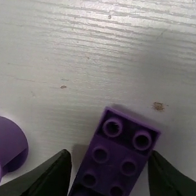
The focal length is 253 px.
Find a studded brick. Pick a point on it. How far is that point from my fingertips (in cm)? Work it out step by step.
Where the fingertips would meet: at (108, 156), depth ≈ 14.9 cm
Studded brick: at (114, 166), depth ≈ 13.5 cm
Forward = object depth - fingertip depth = 13.5 - 14.9 = -1.4 cm
Right of the fingertips ≈ 0.4 cm
Down from the fingertips ≈ 0.4 cm
Total distance = √(forward² + right² + down²) = √((-1.4)² + 0.4² + 0.4²) = 1.5 cm
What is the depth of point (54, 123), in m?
0.152
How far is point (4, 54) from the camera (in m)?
0.143
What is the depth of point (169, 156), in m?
0.151
